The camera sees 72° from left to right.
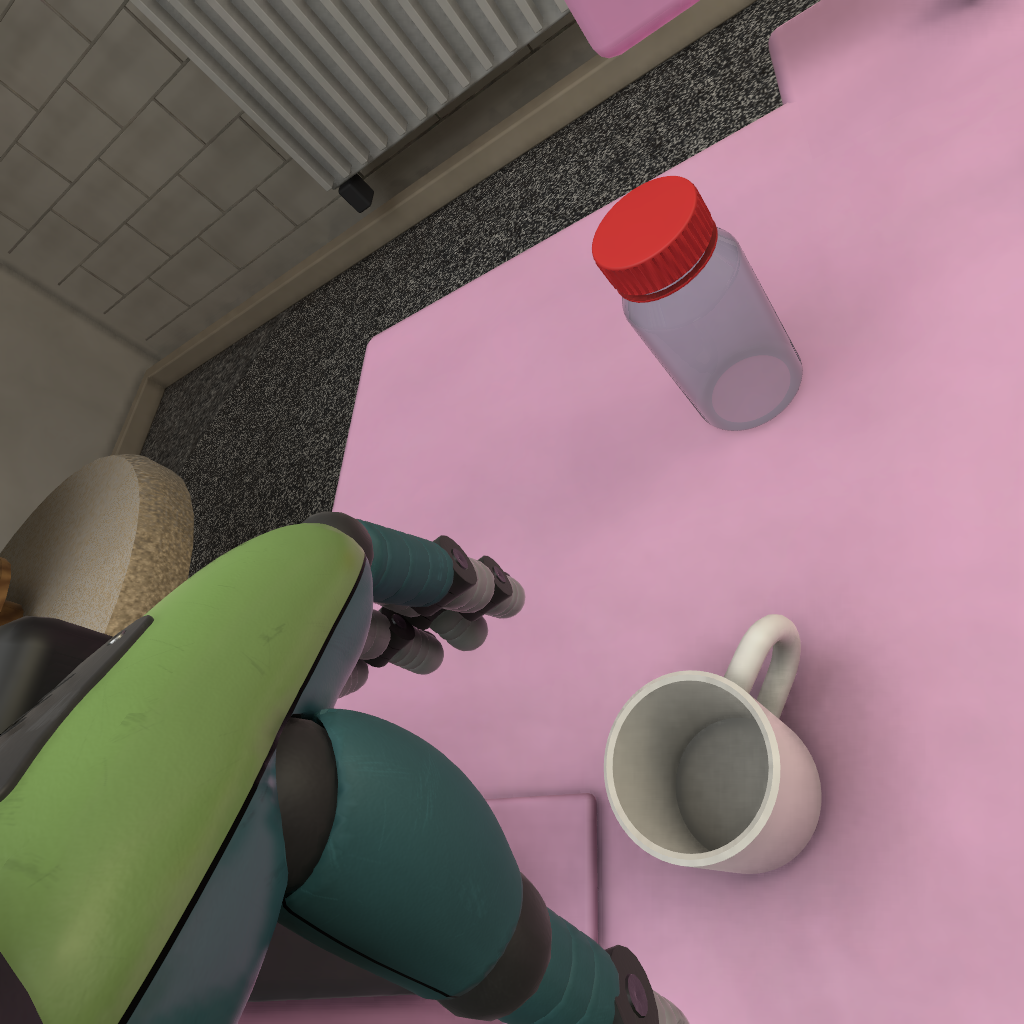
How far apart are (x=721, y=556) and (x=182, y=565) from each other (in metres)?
1.06

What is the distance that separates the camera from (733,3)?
189.5 centimetres

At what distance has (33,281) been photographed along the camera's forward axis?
3118mm

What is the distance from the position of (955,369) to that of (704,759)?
0.22 metres

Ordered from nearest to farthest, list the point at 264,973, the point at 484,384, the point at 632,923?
1. the point at 264,973
2. the point at 632,923
3. the point at 484,384

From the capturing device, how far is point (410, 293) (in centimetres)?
234.7

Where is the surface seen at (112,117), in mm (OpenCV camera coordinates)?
(-1389, -1371, 2447)

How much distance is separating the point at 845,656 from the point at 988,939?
107 mm

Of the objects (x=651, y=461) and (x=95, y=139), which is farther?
(x=95, y=139)

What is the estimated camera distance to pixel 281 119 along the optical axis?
6.830 ft

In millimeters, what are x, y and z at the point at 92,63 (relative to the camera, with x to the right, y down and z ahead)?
(-1366, -1461, 2293)

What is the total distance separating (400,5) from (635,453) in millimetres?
1852

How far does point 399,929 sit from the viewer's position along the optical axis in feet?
0.31

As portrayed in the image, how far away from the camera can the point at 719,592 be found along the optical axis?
1.157ft

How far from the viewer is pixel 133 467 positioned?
1.31 m

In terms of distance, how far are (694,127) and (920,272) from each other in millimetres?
1706

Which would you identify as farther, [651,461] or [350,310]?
[350,310]

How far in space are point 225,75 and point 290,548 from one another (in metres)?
2.33

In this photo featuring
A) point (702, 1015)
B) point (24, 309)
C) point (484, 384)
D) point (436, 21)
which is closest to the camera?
point (702, 1015)

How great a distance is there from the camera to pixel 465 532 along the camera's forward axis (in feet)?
1.60

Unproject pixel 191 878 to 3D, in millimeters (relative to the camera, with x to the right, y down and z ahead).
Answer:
(-32, 37, 71)

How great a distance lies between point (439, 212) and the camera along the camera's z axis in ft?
8.16

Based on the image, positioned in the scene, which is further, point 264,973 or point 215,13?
point 215,13
